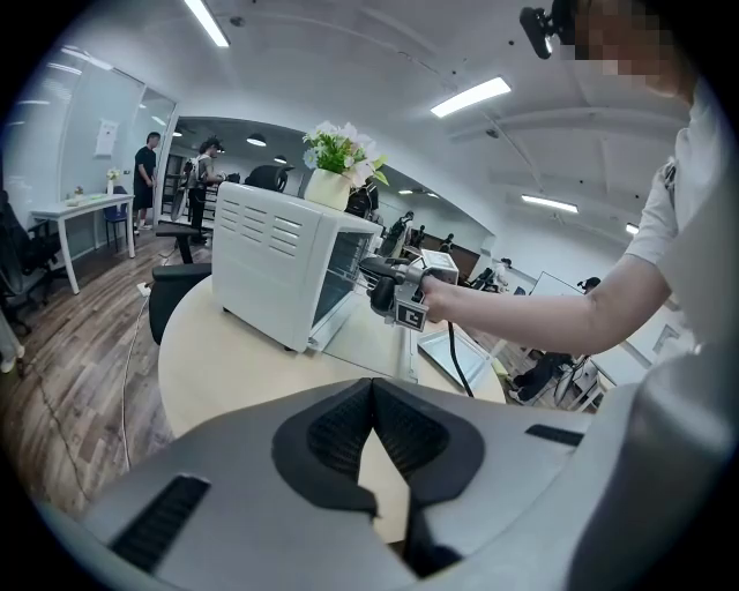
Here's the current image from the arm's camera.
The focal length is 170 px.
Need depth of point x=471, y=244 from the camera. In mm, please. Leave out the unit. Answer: 4926
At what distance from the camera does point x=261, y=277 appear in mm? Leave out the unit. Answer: 262
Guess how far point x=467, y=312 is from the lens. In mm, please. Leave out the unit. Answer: 263
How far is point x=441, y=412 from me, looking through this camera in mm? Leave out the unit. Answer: 64
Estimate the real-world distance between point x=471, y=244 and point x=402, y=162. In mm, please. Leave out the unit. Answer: 3448
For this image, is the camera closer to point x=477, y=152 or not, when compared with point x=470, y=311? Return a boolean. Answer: false
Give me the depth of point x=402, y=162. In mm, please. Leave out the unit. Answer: 2890
